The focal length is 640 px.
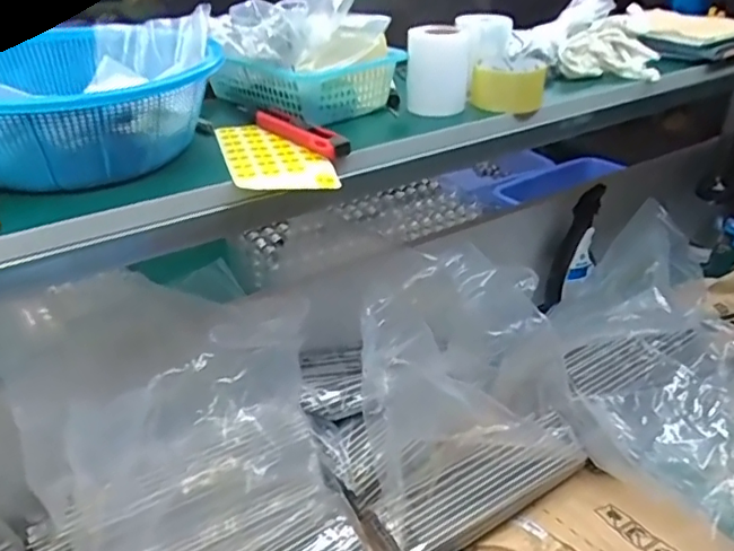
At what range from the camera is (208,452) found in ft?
2.313

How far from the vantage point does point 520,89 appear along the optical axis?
0.731 metres

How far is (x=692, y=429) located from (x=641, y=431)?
67 millimetres

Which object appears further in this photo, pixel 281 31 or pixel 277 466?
pixel 277 466

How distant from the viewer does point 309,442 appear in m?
0.759

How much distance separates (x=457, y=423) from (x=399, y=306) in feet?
0.514

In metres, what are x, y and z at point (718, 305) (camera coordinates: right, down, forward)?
(0.635, 0.054, 1.154)

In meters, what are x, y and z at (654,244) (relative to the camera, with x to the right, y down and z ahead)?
(0.465, -0.050, 1.035)

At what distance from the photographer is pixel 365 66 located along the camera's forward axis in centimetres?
68.7

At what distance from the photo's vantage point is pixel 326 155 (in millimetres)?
598

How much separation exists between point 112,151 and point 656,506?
2.324 feet

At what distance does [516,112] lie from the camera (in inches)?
29.40

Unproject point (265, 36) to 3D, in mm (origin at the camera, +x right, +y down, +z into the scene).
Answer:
(-100, -237, 634)

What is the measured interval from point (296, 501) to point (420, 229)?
657mm

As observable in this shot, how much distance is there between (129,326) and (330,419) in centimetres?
26.7

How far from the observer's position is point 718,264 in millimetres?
1447

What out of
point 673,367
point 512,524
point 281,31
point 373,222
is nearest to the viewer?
point 281,31

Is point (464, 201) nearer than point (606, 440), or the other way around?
point (606, 440)

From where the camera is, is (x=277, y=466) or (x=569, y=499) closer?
(x=277, y=466)

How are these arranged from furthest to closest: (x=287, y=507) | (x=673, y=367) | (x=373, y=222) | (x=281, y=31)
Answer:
1. (x=373, y=222)
2. (x=673, y=367)
3. (x=287, y=507)
4. (x=281, y=31)

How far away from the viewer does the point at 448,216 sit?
128.6 cm

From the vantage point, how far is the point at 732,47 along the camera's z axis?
44.11 inches
